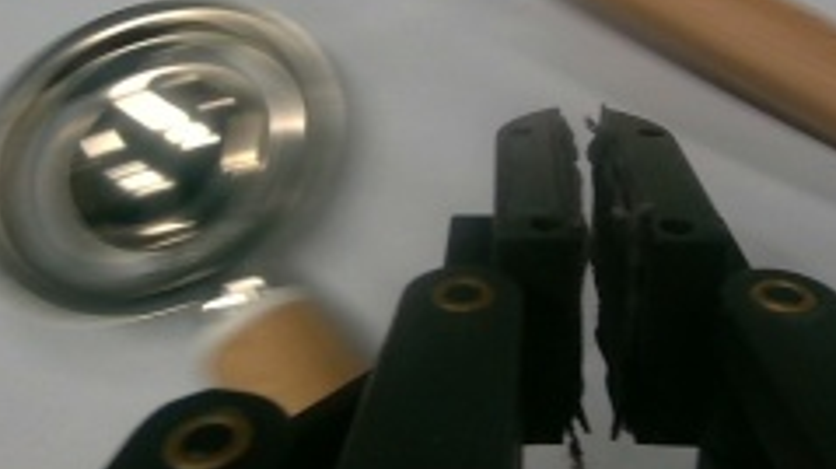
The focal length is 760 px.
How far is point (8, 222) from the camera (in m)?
0.151
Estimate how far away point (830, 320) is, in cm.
6.7
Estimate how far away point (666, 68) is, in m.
0.170
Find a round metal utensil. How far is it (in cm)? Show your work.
Location: (155, 155)
Edge pixels: (10, 274), (295, 26)
Size in pixels = √((295 - 10)² + (274 - 26)²) = 378 px
Physical size ≈ 7.5 cm
Distance from the camera = focal length · physical size / size in pixels = 760 · 7.5 / 378 = 15.1 cm
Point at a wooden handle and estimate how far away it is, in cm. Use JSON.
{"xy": [718, 19], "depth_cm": 14.6}
